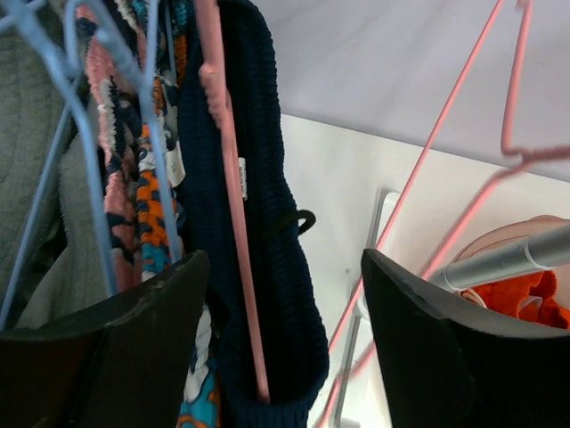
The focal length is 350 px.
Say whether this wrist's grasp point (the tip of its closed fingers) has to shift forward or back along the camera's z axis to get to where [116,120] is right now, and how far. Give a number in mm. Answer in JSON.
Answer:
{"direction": "forward", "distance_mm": 41}

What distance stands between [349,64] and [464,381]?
0.498 m

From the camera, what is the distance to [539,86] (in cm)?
47.2

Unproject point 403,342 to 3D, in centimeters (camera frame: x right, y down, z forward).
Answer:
(3.3, 3.6, 9.8)

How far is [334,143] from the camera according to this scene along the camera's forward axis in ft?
2.010

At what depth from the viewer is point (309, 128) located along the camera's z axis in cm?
61.4

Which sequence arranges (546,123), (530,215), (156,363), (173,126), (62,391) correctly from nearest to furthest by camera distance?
1. (62,391)
2. (156,363)
3. (173,126)
4. (546,123)
5. (530,215)

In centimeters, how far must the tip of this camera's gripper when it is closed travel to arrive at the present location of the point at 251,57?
15.3

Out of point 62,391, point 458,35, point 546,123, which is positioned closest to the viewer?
point 62,391

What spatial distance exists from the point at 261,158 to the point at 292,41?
303mm

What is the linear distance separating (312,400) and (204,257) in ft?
0.281

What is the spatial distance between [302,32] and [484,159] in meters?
0.430

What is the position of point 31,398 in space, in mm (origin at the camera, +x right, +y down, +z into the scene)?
(-39, 27, 52)

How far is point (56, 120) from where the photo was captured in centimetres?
25.0

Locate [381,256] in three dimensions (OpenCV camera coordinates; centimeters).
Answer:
(3.6, 1.5, 13.3)

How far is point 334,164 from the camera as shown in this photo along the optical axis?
60.0 centimetres

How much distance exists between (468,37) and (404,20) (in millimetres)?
82

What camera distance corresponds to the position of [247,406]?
15.0 cm

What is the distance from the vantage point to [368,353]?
1.625ft

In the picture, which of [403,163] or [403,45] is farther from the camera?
[403,163]

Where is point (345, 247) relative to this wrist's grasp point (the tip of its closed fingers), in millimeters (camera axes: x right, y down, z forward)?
(93, 31, 406)

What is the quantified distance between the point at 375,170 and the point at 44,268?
1.645 feet

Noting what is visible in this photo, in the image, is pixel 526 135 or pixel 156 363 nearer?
pixel 156 363

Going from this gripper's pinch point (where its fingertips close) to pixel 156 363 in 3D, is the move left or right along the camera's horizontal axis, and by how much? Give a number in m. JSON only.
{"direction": "left", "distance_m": 0.033}

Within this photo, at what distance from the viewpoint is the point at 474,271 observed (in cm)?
26.0

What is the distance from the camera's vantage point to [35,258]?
243 mm

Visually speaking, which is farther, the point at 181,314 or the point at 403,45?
the point at 403,45
